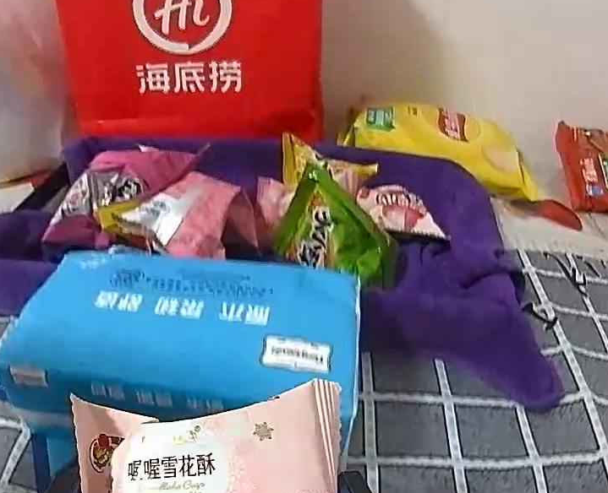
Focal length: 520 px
In this image, the depth of the pink snack packet @ <208, 492> is roughly 9cm.
Looking at the purple cloth @ <470, 281> and the blue tissue pack @ <190, 332>, what sits nearer the lens is the blue tissue pack.
In camera coordinates, the surface at <29, 223> has a depth of 34cm.
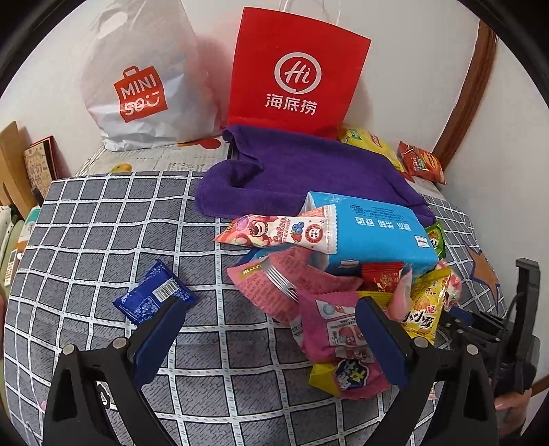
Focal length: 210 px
In this image, the depth of the pink packet @ <339, 336> is roughly 12cm.
Looking at the surface at <405, 195> and the strawberry bar @ <278, 232>, what sits nearer the lens is the strawberry bar @ <278, 232>.
In camera coordinates, the red paper bag @ <295, 75> has a depth of 29cm.
